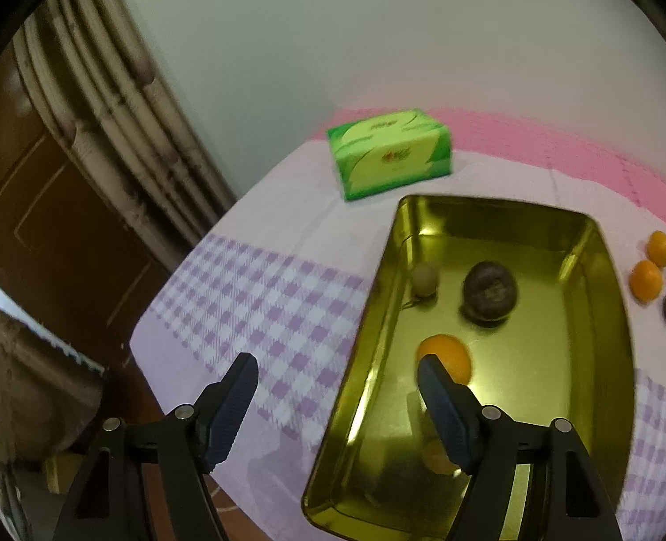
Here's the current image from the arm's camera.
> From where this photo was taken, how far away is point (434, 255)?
22.4 centimetres
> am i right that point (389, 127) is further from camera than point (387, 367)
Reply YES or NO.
YES
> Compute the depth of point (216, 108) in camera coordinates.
70.3 centimetres
